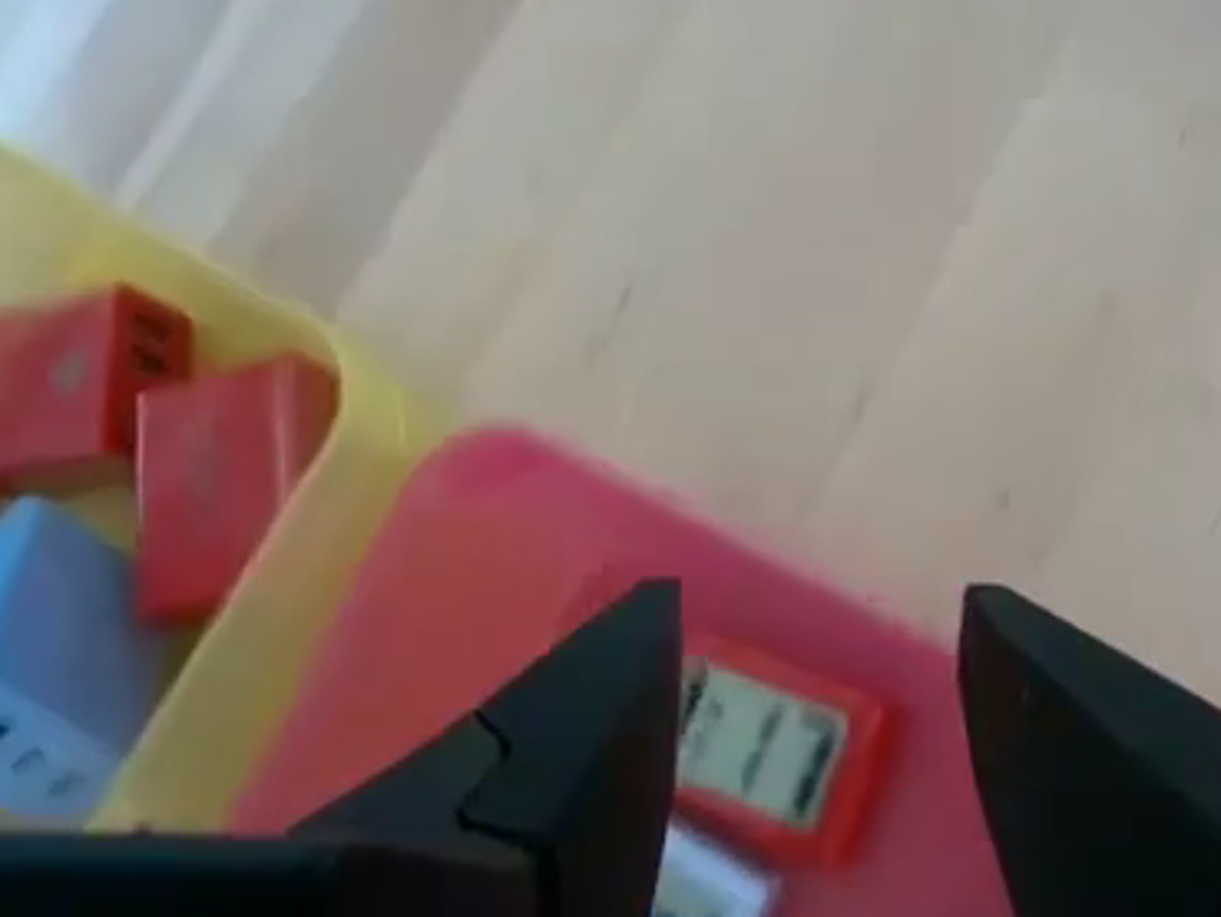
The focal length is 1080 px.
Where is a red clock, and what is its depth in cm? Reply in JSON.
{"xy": [785, 733], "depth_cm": 21.1}
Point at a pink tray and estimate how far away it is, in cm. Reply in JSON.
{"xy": [521, 534], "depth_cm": 21.7}
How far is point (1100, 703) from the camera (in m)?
0.08
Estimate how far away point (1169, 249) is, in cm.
22.7
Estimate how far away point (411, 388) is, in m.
0.27
